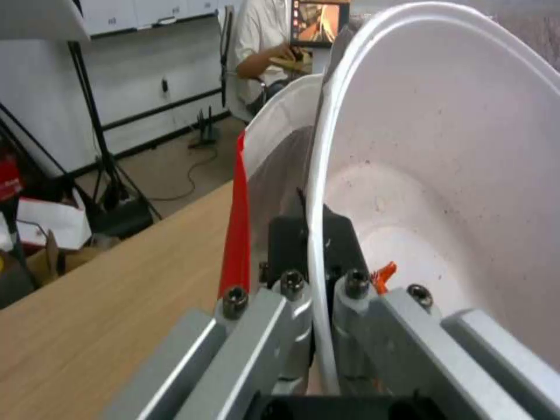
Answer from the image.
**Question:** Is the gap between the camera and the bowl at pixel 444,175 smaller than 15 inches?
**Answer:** Yes

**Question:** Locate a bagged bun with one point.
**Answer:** There isn't a bagged bun in this view.

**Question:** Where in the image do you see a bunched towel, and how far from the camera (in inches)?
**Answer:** I don't see the bunched towel anywhere in the frame.

